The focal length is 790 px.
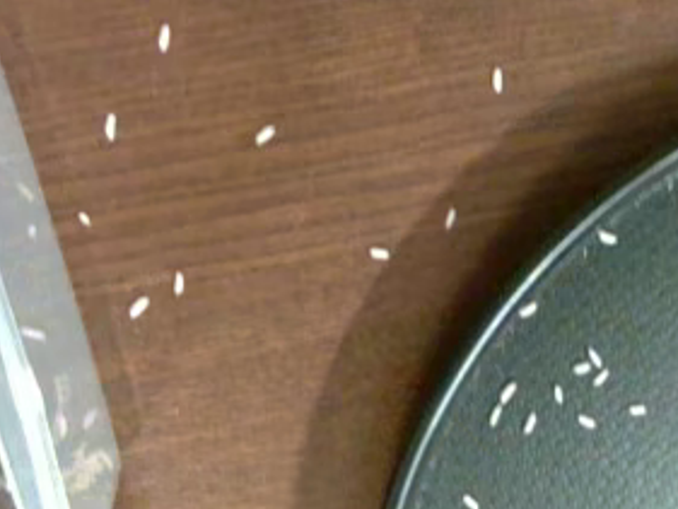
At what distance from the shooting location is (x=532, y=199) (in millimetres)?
242

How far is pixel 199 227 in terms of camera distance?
23.4 cm

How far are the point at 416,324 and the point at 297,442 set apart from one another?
53 millimetres

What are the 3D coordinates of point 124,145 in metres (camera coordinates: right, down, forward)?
(-0.059, -0.030, 0.229)

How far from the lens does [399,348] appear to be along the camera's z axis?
24.5cm

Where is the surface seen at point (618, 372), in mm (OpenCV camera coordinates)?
(92, 39, 249)

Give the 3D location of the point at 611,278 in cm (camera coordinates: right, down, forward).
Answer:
(8.8, 0.8, 24.3)

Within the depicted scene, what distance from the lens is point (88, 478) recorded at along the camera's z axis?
230mm

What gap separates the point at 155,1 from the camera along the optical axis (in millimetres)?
224

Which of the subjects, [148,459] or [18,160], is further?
[148,459]

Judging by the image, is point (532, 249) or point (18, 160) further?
point (532, 249)

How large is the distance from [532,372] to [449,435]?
0.109 feet

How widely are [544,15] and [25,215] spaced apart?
0.518ft

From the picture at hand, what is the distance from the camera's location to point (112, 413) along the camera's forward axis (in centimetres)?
24.1

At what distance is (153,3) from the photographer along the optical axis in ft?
0.735

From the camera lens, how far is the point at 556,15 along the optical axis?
23.4 cm

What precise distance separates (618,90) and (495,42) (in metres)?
0.042

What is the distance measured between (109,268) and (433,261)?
95mm

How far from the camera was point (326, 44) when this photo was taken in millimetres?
230

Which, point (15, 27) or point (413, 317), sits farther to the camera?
point (413, 317)
